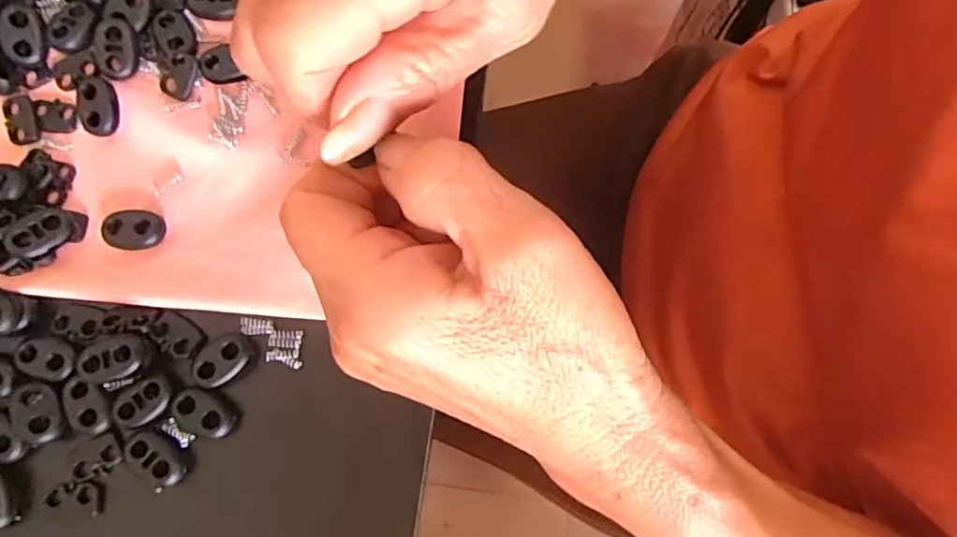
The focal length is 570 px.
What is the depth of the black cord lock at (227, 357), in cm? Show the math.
Edge pixels: (246, 336), (197, 385)
True size ≈ 2.4 cm
Size in the image = sqrt((246 - 197)^2 + (385 - 336)^2) = 69 px
Depth = focal length * true size / size in the image = 570 * 2.4 / 69 = 19.8 cm
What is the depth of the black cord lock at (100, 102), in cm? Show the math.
Edge pixels: (97, 77), (98, 136)
True size ≈ 2.3 cm
Size in the image = sqrt((98 - 97)^2 + (136 - 77)^2) = 59 px
Depth = focal length * true size / size in the image = 570 * 2.3 / 59 = 22.2 cm
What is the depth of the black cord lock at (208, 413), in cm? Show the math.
Edge pixels: (171, 413), (235, 413)
True size ≈ 2.2 cm
Size in the image = 235 - 171 = 64 px
Depth = focal length * true size / size in the image = 570 * 2.2 / 64 = 19.6 cm
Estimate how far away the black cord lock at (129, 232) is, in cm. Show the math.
Edge pixels: (100, 230), (166, 230)
True size ≈ 2.4 cm
Size in the image = 166 - 100 = 66 px
Depth = focal length * true size / size in the image = 570 * 2.4 / 66 = 20.7 cm
